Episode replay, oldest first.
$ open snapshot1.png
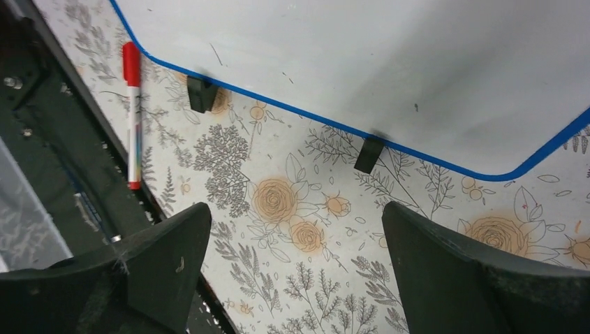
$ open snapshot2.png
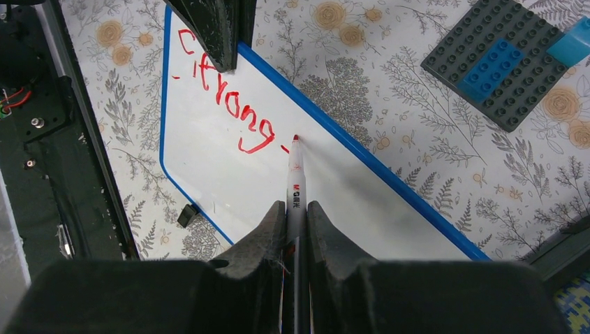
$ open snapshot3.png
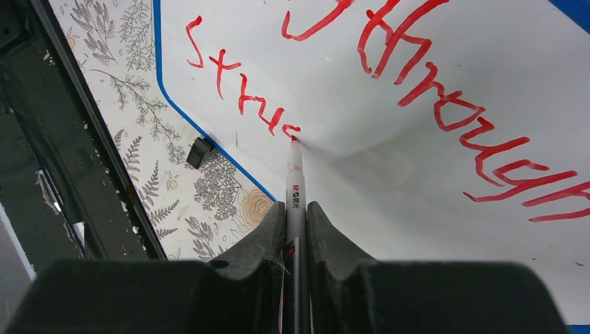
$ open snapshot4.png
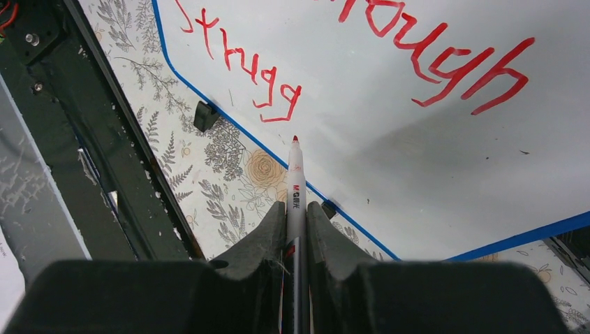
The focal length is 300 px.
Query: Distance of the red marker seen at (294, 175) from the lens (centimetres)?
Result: 16 cm.
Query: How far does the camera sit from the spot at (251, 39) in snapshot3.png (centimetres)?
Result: 16 cm.
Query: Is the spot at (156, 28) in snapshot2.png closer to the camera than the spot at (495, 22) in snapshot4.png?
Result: No.
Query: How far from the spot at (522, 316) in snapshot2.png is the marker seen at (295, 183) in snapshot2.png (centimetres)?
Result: 13 cm.
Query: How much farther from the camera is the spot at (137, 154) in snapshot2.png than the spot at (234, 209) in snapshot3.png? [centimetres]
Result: 10 cm.
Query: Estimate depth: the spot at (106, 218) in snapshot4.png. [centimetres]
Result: 35 cm.
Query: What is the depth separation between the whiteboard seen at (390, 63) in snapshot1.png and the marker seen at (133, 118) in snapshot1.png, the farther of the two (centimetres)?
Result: 14 cm.
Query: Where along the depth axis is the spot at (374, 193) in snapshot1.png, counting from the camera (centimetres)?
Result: 24 cm.
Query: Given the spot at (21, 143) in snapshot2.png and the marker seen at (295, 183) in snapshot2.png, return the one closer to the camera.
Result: The marker seen at (295, 183) in snapshot2.png.
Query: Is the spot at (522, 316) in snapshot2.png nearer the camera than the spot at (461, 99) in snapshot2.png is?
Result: Yes.
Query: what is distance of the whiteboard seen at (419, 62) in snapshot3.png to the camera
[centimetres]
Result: 12 cm.
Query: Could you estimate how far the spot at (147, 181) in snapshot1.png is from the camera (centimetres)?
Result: 31 cm.
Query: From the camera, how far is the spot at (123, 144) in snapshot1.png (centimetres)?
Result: 31 cm.
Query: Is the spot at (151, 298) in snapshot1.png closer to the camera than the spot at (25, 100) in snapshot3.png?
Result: Yes.
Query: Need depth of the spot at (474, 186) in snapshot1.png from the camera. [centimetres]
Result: 22 cm.
